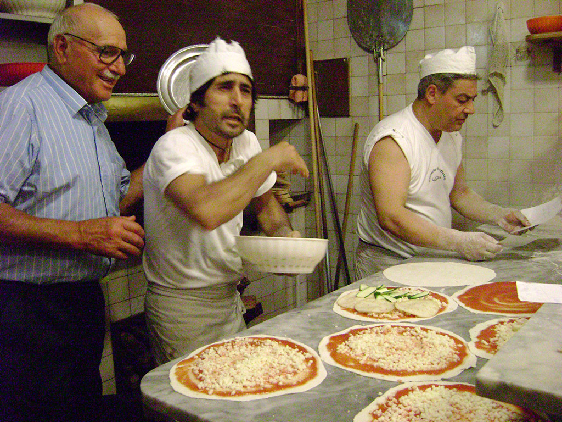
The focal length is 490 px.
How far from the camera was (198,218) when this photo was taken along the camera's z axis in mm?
1567

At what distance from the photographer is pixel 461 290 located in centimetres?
183

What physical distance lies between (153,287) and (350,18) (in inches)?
120

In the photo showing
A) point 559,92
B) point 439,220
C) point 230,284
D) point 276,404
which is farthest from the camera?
point 559,92

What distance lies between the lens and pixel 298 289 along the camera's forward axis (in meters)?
4.52

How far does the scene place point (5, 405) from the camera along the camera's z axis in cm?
174

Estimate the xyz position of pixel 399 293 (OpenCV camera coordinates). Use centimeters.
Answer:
(43, 30, 177)

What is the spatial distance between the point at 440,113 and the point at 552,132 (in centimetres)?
128

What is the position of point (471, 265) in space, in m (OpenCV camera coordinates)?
(0.84, 0.24, 2.16)

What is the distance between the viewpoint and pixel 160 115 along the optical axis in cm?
288

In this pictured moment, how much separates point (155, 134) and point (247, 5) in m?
1.31

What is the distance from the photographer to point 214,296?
1879 mm

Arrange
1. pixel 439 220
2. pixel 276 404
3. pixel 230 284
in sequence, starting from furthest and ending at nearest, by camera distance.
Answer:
1. pixel 439 220
2. pixel 230 284
3. pixel 276 404

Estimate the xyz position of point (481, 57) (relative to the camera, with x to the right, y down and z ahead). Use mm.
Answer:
(1412, -1083, 3469)

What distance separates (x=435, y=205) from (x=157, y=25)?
1.97 m

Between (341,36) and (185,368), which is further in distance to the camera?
(341,36)

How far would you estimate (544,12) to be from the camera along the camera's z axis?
324 cm

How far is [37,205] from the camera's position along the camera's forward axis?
1702mm

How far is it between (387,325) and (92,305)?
1165mm

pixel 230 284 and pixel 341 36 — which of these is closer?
pixel 230 284

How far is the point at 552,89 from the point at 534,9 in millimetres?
542

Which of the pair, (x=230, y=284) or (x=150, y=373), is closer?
(x=150, y=373)

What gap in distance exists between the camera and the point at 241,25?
3.65 metres
